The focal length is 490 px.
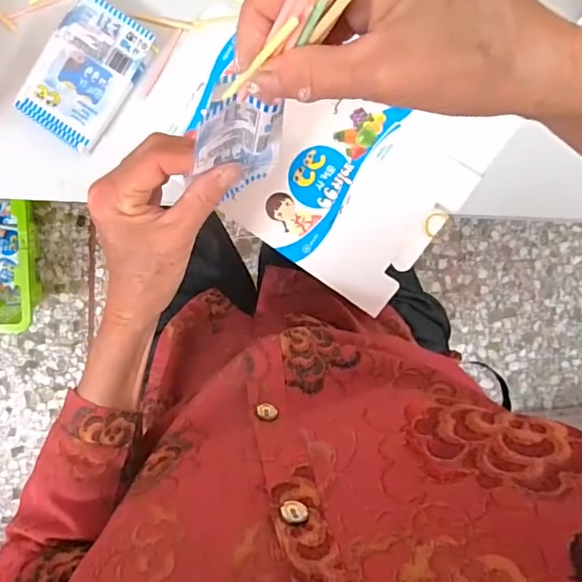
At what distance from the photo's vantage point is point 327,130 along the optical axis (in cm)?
40.6

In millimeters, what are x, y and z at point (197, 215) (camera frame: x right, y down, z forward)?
(-59, -46, 286)

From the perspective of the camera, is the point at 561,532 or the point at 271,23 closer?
the point at 271,23

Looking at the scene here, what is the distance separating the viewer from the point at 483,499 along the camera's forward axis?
244 millimetres

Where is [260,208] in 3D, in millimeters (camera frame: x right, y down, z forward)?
(-30, -70, 406)

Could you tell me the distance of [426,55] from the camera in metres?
0.192

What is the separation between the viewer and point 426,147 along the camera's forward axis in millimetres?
419

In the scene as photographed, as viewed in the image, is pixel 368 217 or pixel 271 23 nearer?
pixel 271 23

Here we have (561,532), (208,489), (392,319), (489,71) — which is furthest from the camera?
(392,319)

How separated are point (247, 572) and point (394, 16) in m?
0.249

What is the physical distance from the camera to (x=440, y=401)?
296 mm

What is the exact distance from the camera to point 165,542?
9.69 inches

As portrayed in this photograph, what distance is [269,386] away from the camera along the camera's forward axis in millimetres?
347

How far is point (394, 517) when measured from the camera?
253mm

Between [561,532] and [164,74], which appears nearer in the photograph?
[561,532]

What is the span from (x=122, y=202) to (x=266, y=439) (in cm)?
17.0

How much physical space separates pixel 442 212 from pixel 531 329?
0.843 m

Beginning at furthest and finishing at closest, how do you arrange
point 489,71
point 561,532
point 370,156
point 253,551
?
point 370,156 > point 253,551 > point 561,532 > point 489,71

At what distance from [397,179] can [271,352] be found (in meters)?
0.177

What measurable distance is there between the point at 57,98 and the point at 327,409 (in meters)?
0.317

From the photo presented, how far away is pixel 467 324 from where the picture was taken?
113.4 cm

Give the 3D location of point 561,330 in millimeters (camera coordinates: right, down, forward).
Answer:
(546, 80, 1177)

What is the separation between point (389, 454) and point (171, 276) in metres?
0.158
